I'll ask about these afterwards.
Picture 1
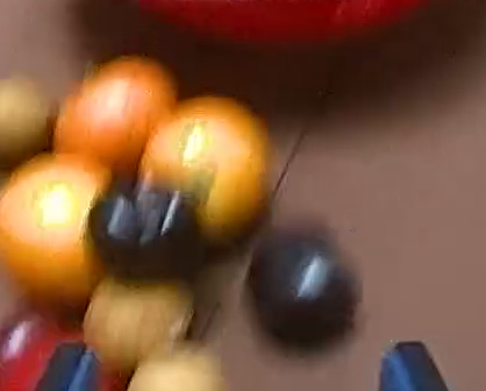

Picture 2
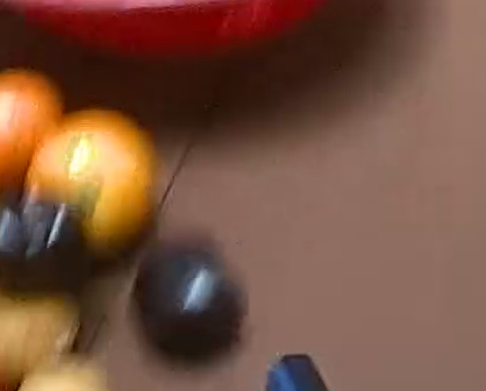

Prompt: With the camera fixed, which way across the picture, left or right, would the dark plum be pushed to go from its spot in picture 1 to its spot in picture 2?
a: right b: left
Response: b

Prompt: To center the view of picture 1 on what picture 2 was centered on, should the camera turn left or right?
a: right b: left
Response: a

